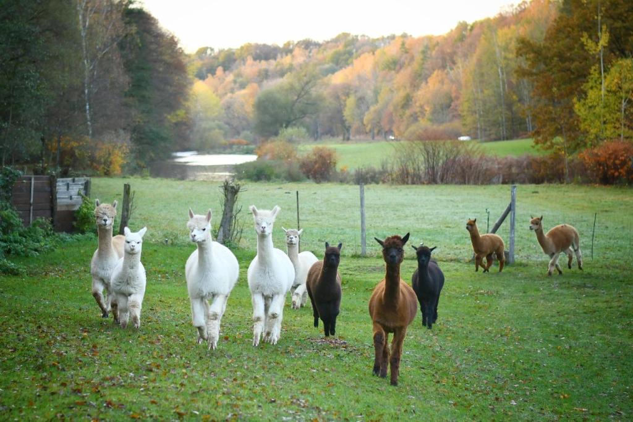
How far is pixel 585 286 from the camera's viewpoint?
16.3m

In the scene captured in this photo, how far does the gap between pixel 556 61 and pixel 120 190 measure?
1096 inches

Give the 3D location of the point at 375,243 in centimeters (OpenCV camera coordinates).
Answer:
(216, 120, 2375)

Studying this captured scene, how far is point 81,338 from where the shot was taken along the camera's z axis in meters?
8.71

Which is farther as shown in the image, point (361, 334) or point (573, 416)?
point (361, 334)

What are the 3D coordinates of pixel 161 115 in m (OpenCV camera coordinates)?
(-15.49, -9.53, 64.88)

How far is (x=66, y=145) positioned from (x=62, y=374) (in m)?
42.2

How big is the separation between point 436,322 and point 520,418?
15.5 ft

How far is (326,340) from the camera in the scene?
1021cm

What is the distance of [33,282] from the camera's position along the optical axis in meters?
13.9

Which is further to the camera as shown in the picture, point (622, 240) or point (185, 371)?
point (622, 240)

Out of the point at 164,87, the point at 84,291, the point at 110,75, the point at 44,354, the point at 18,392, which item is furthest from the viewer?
the point at 164,87

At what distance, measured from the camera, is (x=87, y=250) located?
1830 centimetres

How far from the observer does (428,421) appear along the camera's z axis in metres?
7.44

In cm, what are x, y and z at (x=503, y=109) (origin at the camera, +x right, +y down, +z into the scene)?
(2104, -1140, 7294)

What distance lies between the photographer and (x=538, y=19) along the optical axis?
71.2m

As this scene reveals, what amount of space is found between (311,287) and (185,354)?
3018mm

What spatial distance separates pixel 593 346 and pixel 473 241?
24.0 ft

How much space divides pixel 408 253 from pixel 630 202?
15.0m

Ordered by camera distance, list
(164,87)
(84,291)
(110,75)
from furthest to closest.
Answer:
(164,87)
(110,75)
(84,291)

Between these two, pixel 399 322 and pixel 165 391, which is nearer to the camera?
pixel 165 391

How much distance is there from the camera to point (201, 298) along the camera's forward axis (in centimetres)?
922

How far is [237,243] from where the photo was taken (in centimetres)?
2117
